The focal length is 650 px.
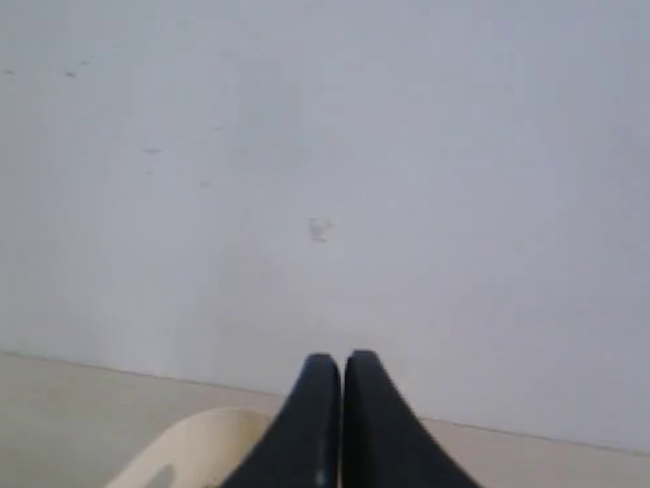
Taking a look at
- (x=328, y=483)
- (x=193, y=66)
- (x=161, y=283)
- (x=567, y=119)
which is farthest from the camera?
(x=161, y=283)

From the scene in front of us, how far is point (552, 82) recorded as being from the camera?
1.884 feet

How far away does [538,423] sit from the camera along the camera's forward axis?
711mm

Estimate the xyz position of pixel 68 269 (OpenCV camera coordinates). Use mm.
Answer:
(-340, 33, 880)

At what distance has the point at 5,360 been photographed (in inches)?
38.07

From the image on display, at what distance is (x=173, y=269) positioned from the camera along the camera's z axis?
81.5 centimetres

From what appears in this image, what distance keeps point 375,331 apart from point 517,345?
0.510ft

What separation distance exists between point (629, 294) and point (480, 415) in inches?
8.55

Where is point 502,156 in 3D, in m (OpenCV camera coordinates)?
(0.169, -0.083, 0.615)

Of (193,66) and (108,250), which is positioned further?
(108,250)

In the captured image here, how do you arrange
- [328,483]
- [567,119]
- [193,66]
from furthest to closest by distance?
[193,66]
[567,119]
[328,483]

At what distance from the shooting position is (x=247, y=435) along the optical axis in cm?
58.2

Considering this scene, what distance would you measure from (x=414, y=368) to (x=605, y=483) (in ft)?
0.73

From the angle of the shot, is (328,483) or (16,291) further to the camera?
(16,291)

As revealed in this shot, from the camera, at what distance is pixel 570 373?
676 millimetres

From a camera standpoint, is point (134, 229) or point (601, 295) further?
point (134, 229)

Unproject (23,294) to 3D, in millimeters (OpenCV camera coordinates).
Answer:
(-419, 69, 928)

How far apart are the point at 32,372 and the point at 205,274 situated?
325 millimetres

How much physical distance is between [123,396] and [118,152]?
31.5 centimetres

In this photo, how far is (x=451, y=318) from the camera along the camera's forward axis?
0.70 m

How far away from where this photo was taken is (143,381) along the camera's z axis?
89.0cm

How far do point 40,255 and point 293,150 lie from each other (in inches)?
16.33

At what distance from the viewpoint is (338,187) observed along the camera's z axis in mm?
691
